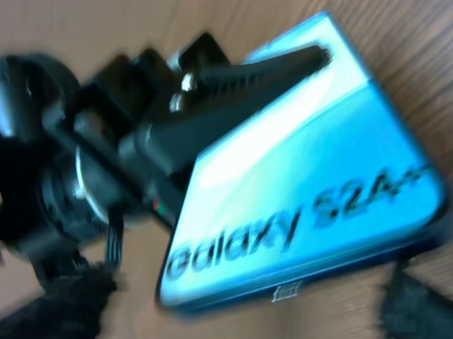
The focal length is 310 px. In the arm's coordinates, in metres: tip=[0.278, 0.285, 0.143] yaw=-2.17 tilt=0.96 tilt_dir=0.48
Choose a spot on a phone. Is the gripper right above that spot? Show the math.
Phone: pixel (316, 202)
Spot straight below the gripper: (249, 280)
Error right in the picture ≈ 0.024 m
Error up in the picture ≈ 0.026 m
Picture right, in the arm's axes = (cos(yaw), sin(yaw)) = (cos(-2.17), sin(-2.17)) = (-0.564, -0.826)
Picture up, in the arm's axes = (-sin(yaw), cos(yaw)) = (0.826, -0.564)
Move = error right × picture right + error up × picture up = 0.024 × (-0.564, -0.826) + 0.026 × (0.826, -0.564) = (0.008, -0.034) m
New position = tip + move = (0.278, 0.285) + (0.008, -0.034) = (0.286, 0.251) m
Length of the move = √(0.008² + (-0.034)²) = 0.035 m
Lined up (within 0.02 m)? 0.035 ≥ 0.02, so no
